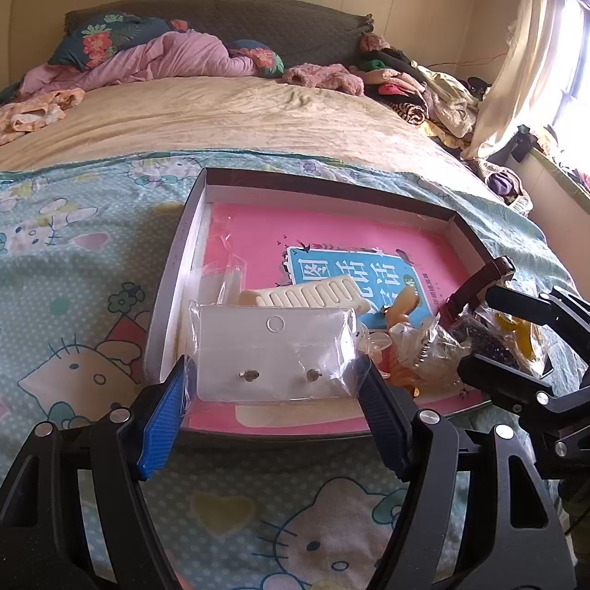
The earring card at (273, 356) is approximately 0.039m in width.
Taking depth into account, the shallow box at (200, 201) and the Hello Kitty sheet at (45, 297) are 0.154m apart.
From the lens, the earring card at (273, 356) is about 0.109m away.
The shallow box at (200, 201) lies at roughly 0.232m from the camera.
